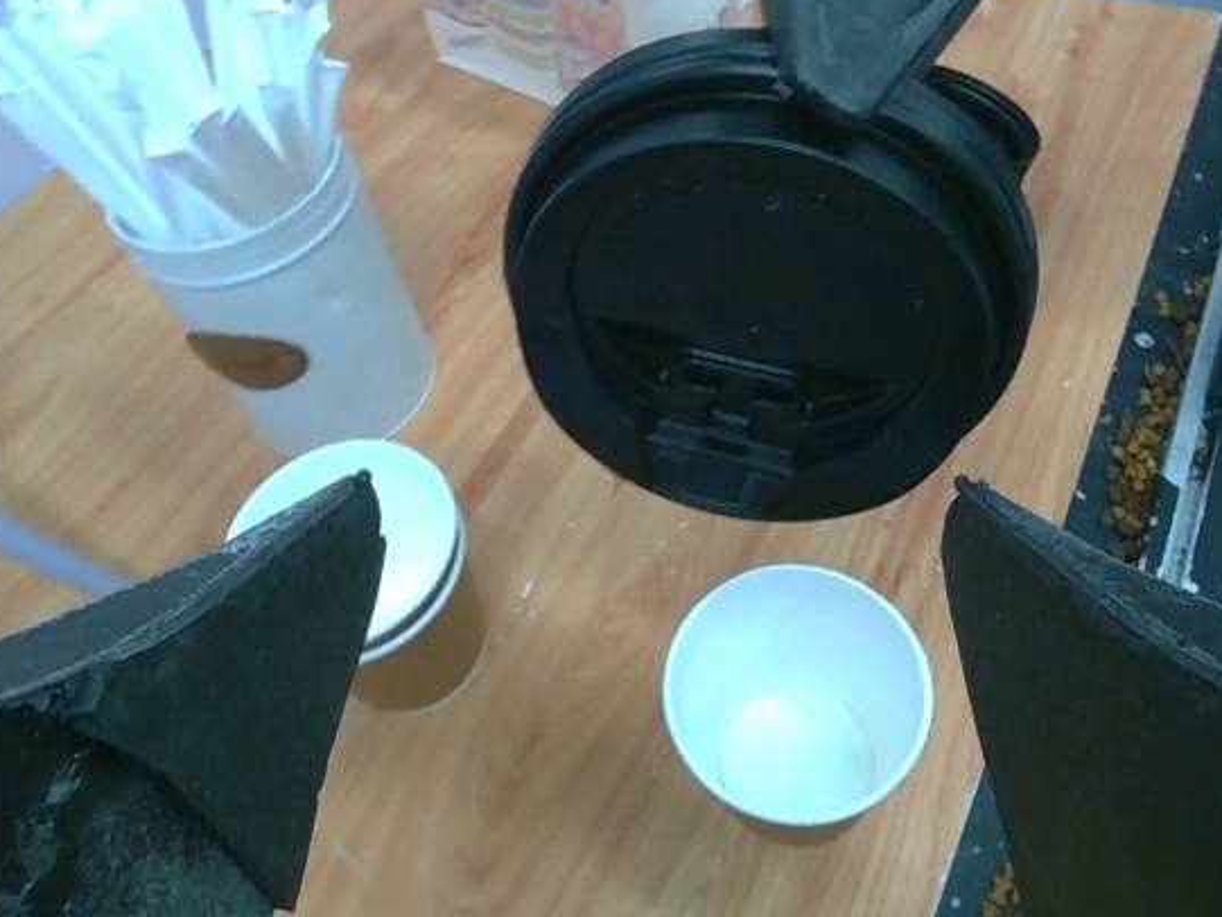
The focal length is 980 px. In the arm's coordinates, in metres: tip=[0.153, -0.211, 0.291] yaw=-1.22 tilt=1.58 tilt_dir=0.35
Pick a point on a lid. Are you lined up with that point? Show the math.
Lid: pixel (409, 482)
Spot straight below the gripper: (756, 904)
Error right in the picture ≈ -0.120 m
Error up in the picture ≈ 0.126 m
Picture right, in the arm's axes = (cos(yaw), sin(yaw)) = (cos(-1.22), sin(-1.22)) = (0.344, -0.939)
Picture up, in the arm's axes = (-sin(yaw), cos(yaw)) = (0.939, 0.344)
Move = error right · picture right + error up · picture up = -0.120 · (0.344, -0.939) + 0.126 · (0.939, 0.344) = (0.077, 0.156) m
New position = tip + move = (0.153, -0.211) + (0.077, 0.156) = (0.230, -0.055) m
Distance to move = √(0.077² + 0.156²) = 0.174 m
Lined up (within 0.02 m)? 0.174 ≥ 0.02, so no
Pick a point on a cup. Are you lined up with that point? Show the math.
Cup: pixel (796, 658)
Spot straight below the gripper: (756, 904)
Error right in the picture ≈ 0.021 m
Error up in the picture ≈ 0.081 m
Picture right, in the arm's axes = (cos(yaw), sin(yaw)) = (cos(-1.22), sin(-1.22)) = (0.344, -0.939)
Picture up, in the arm's axes = (-sin(yaw), cos(yaw)) = (0.939, 0.344)
Move = error right · picture right + error up · picture up = 0.021 · (0.344, -0.939) + 0.081 · (0.939, 0.344) = (0.083, 0.008) m
New position = tip + move = (0.153, -0.211) + (0.083, 0.008) = (0.236, -0.203) m
Distance to move = √(0.083² + 0.008²) = 0.083 m
Lined up (within 0.02 m)? 0.083 ≥ 0.02, so no
